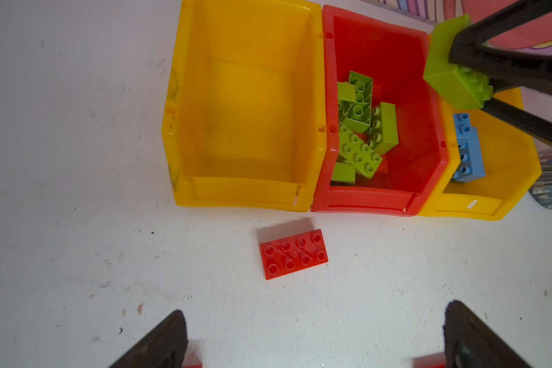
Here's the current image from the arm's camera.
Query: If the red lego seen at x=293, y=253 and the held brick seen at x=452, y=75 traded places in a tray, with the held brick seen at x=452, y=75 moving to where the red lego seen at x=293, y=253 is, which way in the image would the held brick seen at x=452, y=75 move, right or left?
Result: left
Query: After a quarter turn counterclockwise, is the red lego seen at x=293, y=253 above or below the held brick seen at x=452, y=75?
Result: below
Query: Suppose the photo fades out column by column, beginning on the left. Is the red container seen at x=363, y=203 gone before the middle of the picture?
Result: no
